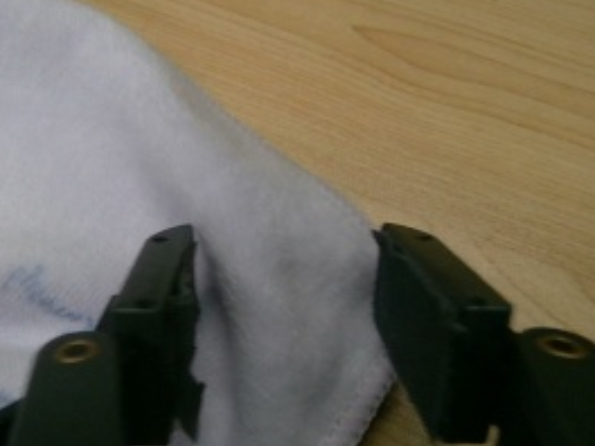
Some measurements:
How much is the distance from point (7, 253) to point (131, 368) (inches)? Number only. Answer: 1.7
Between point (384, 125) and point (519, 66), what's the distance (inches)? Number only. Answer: 1.8
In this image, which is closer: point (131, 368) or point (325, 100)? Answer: point (131, 368)
